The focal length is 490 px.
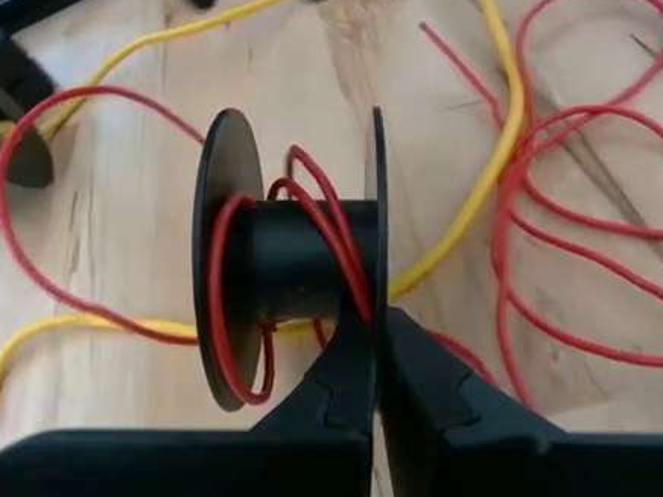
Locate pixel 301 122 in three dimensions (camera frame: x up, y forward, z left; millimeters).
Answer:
(52, 203, 12)

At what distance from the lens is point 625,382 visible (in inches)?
4.61

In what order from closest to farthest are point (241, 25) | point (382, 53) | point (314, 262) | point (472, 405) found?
point (472, 405) < point (314, 262) < point (382, 53) < point (241, 25)

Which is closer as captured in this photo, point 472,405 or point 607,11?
point 472,405

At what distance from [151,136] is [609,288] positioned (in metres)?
0.20

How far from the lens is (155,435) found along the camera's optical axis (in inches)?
1.40

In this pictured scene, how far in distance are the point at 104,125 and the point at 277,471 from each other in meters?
0.26

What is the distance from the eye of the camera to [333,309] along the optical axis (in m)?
0.11

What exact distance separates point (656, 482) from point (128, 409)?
15.6 cm

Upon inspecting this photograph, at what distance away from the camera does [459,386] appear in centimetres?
6.9

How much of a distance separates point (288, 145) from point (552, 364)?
12.7cm

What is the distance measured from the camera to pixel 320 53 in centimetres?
22.3

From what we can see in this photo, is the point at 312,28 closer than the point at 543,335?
No

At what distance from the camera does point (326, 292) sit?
107 millimetres

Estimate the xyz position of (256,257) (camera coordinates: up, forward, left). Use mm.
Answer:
(-2, 106, 16)

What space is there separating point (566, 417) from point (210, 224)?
94mm

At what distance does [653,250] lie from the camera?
5.15 inches

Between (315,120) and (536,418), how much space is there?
0.16 metres

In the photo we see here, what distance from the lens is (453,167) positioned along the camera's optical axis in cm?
16.6

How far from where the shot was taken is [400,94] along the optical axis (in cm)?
19.3

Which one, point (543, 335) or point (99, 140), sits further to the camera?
point (99, 140)

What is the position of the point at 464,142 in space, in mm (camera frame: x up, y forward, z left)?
(37, 170, -46)

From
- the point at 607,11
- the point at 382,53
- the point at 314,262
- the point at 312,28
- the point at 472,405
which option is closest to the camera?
the point at 472,405
